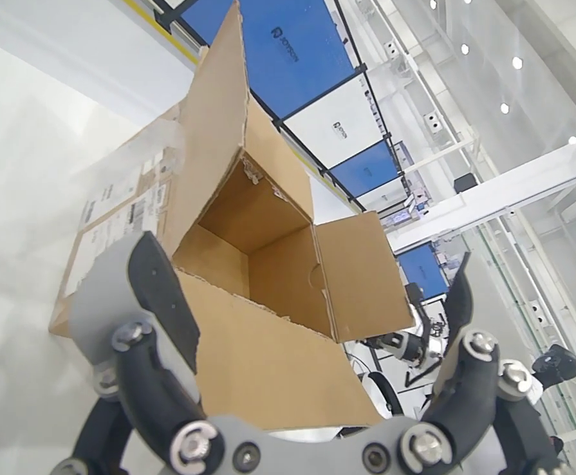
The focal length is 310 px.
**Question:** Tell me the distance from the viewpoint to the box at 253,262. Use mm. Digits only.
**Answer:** 613

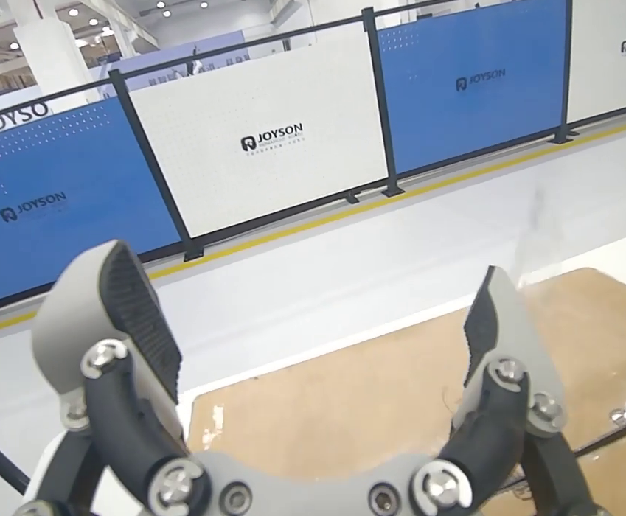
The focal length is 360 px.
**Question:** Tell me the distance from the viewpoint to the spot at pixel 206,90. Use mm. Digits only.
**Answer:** 2073

